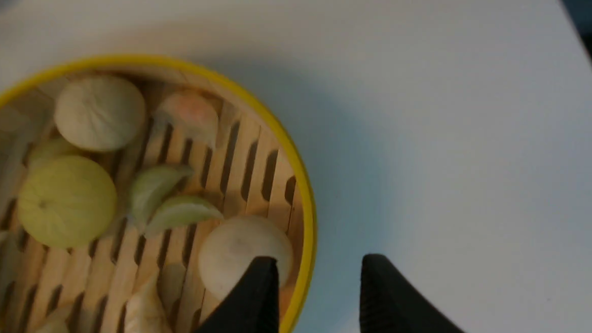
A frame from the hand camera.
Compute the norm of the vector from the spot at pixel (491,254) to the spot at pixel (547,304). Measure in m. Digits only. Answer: 0.046
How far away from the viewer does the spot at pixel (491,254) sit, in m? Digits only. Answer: 0.302
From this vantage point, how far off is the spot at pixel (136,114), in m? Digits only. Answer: 0.273
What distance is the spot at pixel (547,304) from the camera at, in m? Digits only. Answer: 0.295
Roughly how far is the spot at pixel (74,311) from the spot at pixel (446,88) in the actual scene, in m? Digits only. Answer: 0.281
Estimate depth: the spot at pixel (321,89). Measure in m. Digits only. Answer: 0.329
